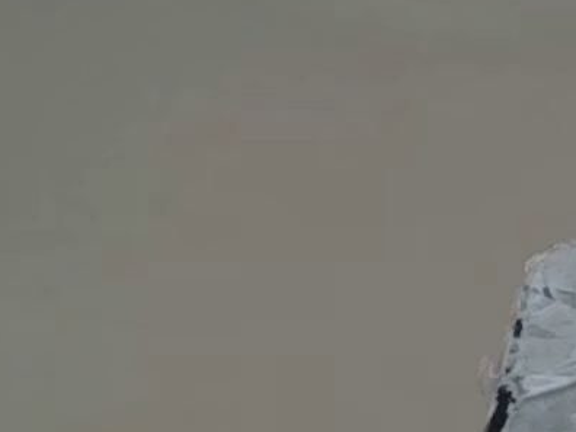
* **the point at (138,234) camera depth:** 11.9 inches
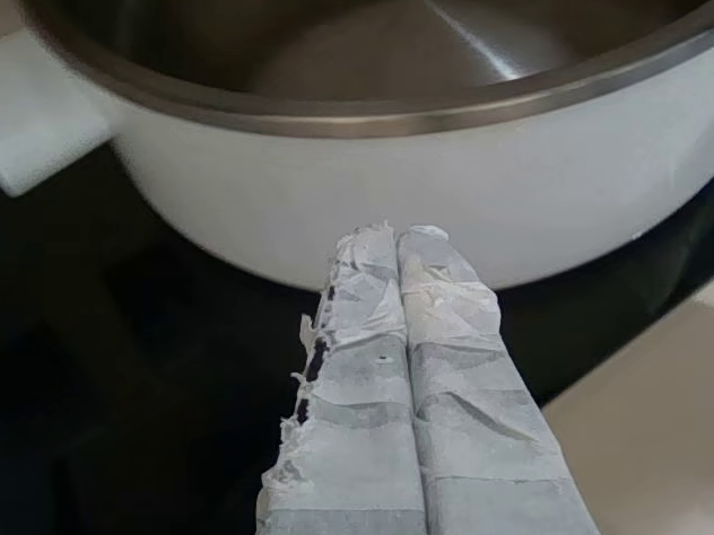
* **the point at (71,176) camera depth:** 14.9 inches
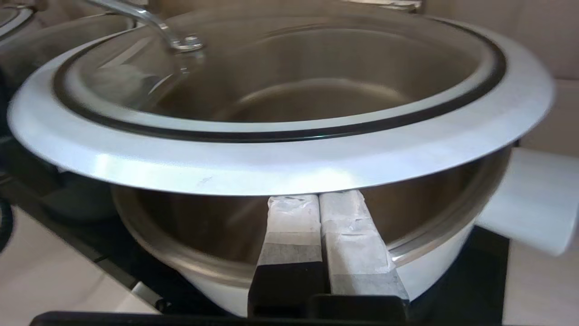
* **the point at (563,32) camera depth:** 12.2 inches
